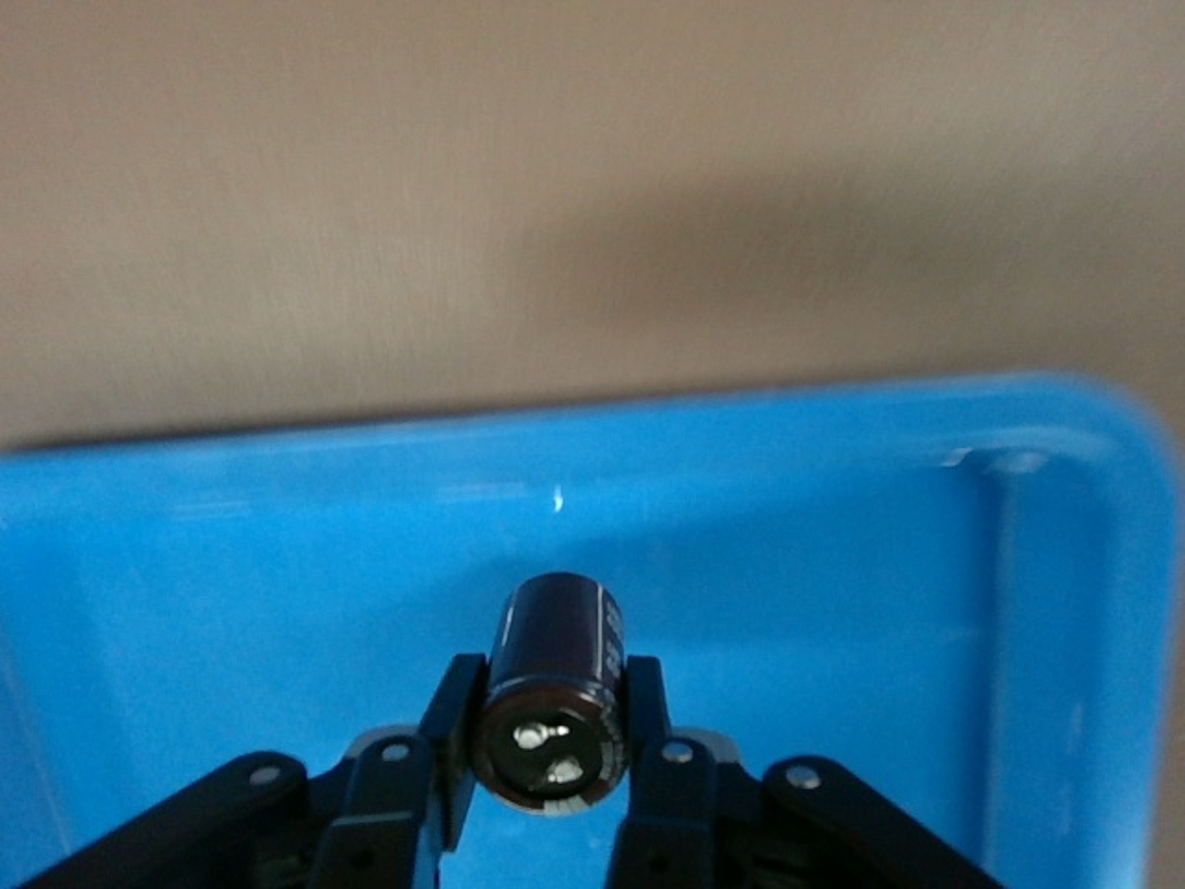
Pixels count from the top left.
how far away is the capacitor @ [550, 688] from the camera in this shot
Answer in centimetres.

13.2 centimetres

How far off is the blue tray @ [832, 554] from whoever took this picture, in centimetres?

19.4 centimetres

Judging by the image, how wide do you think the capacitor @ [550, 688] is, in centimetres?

2.7 centimetres

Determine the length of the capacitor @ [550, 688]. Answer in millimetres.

52 millimetres

